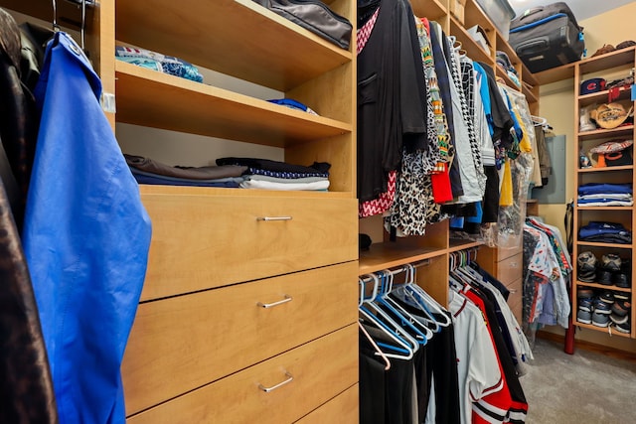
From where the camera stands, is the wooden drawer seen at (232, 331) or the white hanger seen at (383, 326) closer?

the wooden drawer

